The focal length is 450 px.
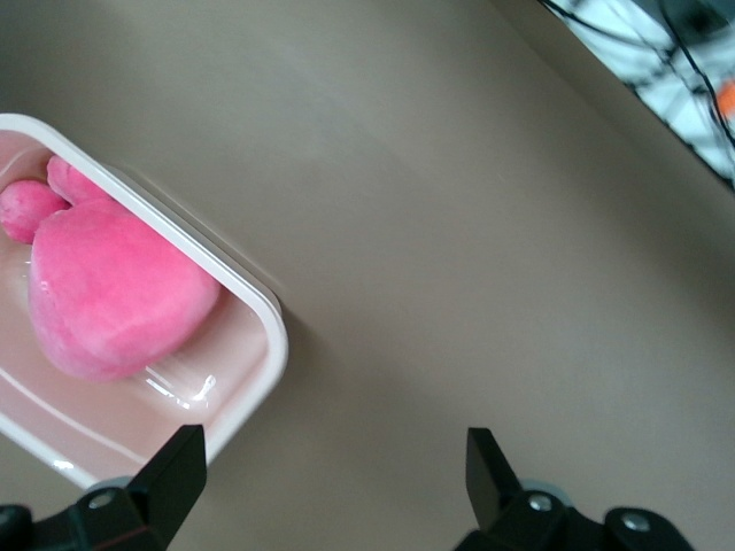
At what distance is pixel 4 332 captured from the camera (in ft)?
1.478

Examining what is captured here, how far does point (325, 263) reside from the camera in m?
0.514

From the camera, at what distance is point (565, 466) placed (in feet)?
1.802

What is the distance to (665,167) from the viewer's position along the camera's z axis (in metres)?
0.484

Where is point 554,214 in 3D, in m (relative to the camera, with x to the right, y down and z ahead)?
(0.214, -0.074, 0.516)

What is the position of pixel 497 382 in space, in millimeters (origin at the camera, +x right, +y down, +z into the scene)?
(154, 127, 535)

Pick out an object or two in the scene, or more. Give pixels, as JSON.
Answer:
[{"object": "toy", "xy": [110, 293]}]

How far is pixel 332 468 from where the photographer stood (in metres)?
0.543

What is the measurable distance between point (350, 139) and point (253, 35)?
0.152 meters

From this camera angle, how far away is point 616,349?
1.757ft

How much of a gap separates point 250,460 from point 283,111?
0.414 metres

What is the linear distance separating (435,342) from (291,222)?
0.721 feet

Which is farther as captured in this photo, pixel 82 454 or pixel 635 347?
pixel 635 347

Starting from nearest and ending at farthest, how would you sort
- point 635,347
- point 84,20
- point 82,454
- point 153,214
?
1. point 153,214
2. point 82,454
3. point 84,20
4. point 635,347

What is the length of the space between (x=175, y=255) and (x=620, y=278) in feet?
1.615

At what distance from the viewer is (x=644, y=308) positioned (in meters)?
0.531

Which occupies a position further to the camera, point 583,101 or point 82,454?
point 583,101

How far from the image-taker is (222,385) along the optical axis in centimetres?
49.7
